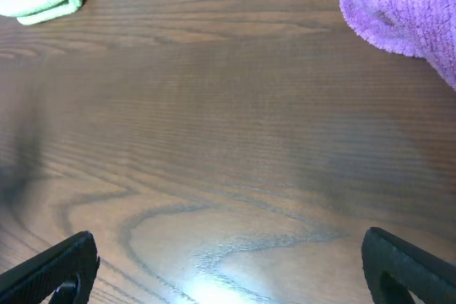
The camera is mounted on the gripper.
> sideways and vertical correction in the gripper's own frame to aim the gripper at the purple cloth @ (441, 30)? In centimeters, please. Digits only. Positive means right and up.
12.2, 6.9
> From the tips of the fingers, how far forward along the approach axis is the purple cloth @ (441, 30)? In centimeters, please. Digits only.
9.7
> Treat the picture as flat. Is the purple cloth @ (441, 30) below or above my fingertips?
above
